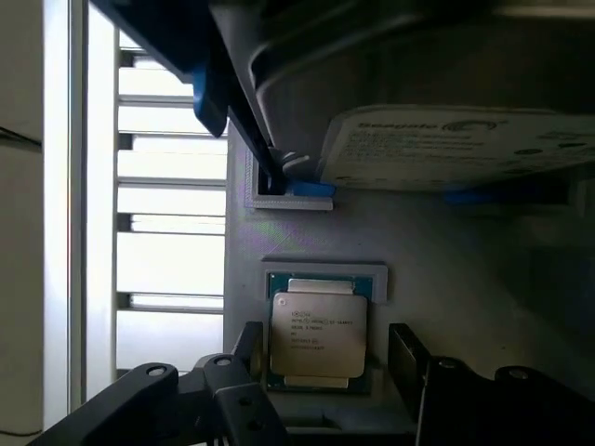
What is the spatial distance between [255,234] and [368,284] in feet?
0.184

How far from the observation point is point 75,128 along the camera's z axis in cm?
17.4

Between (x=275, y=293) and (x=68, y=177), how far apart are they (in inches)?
4.52

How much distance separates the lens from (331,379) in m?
0.159

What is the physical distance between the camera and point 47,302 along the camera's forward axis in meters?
0.176

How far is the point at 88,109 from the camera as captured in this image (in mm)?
176

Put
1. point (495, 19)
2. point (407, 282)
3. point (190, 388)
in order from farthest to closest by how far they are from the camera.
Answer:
point (407, 282), point (190, 388), point (495, 19)

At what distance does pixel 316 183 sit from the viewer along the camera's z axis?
0.147 metres

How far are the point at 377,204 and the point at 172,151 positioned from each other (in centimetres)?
10.1

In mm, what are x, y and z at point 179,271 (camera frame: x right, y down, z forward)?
(-57, 22, 178)

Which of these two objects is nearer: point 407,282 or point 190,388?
point 190,388

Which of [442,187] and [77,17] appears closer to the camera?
[442,187]

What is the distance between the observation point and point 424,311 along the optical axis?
171 mm

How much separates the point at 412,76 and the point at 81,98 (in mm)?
184

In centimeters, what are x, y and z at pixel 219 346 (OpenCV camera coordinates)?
(-3.8, 5.8, 17.8)

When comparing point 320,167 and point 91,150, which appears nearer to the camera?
point 320,167

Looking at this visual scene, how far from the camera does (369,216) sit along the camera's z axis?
17.0 cm

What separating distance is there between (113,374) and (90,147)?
11.3cm

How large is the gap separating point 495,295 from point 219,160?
145mm

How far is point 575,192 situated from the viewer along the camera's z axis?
5.15 inches

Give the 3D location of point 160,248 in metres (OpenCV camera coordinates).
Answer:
(-0.066, 0.010, 0.178)

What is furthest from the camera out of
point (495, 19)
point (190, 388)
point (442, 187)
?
point (442, 187)

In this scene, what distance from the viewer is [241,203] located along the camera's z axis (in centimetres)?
16.9
